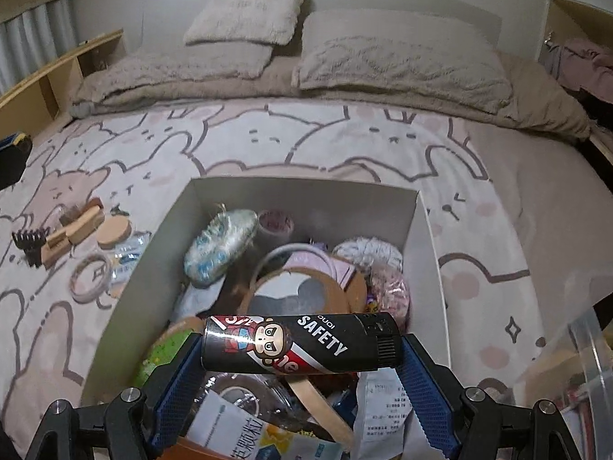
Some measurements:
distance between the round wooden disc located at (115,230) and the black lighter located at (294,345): 0.424 m.
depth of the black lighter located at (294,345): 0.104 m.
